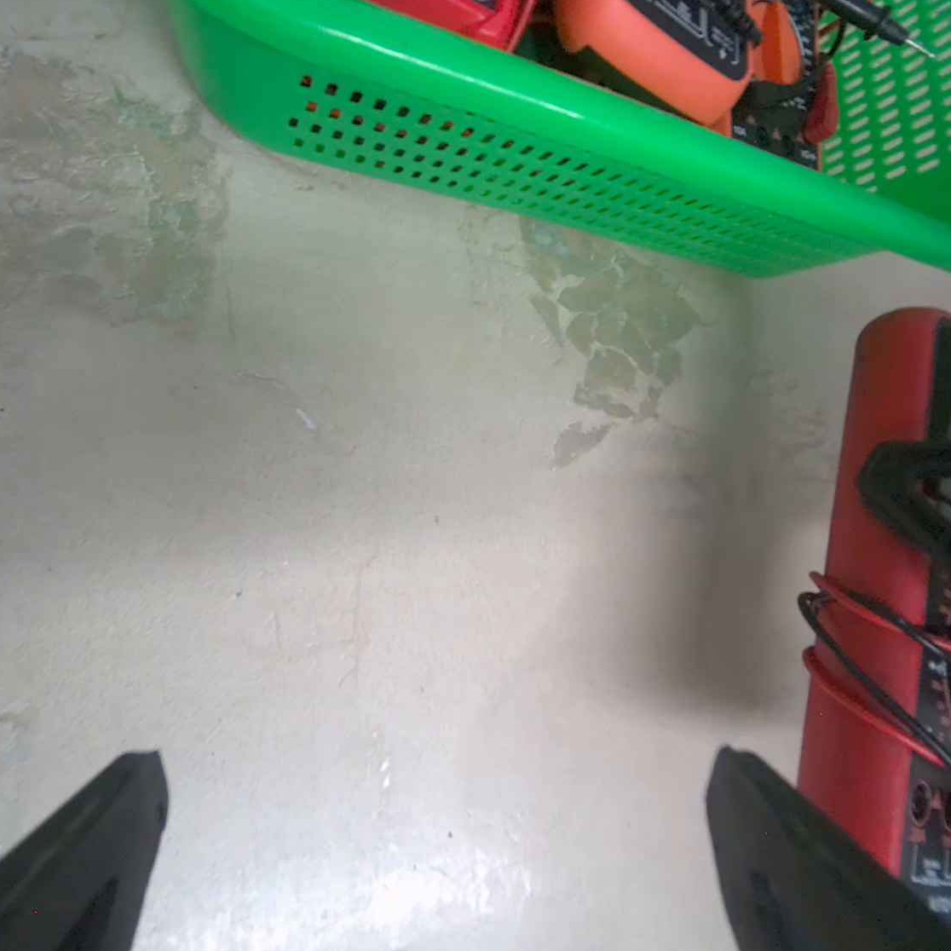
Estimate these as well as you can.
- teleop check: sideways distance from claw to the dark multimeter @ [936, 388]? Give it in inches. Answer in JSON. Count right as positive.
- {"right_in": 6.7}
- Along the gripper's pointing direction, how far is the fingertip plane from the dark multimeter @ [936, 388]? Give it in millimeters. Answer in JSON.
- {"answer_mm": 121}
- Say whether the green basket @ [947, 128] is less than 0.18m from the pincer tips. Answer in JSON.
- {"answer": false}
